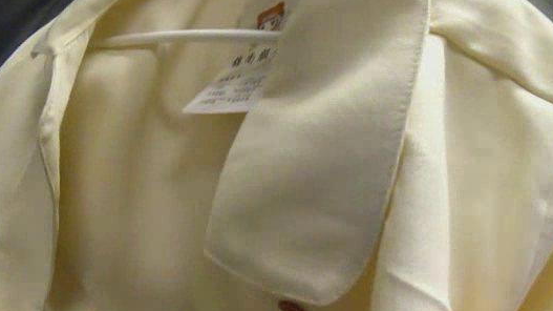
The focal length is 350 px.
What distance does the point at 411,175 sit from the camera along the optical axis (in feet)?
0.297

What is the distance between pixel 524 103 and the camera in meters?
0.116

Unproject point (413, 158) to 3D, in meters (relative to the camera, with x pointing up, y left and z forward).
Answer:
(0.000, -0.040, 0.092)

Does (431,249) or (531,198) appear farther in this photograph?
(531,198)

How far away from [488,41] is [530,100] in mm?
36

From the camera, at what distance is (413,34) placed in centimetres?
10.0

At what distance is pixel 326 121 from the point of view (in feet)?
0.327

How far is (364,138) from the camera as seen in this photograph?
0.094 m

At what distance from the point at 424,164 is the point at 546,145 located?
0.075 meters

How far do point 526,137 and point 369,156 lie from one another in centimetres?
8.2

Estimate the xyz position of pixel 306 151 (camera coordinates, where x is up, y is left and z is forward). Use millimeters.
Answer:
(1, -9, 101)

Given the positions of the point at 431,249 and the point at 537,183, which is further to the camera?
the point at 537,183

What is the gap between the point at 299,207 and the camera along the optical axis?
0.100 meters

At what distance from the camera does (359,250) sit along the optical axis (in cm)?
9.0

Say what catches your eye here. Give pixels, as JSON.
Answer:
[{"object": "shirt", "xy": [166, 245]}]

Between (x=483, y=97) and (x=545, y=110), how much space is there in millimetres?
31

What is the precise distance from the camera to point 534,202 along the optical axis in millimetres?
112

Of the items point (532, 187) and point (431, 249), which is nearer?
point (431, 249)
